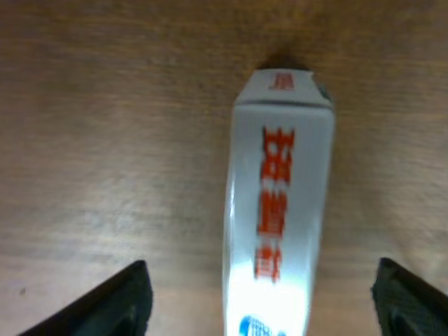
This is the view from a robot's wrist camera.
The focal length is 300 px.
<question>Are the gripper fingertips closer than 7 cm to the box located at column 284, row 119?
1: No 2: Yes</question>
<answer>2</answer>
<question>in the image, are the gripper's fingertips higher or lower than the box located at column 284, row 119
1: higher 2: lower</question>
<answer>2</answer>
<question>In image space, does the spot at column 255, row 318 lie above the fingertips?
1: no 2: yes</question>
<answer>1</answer>
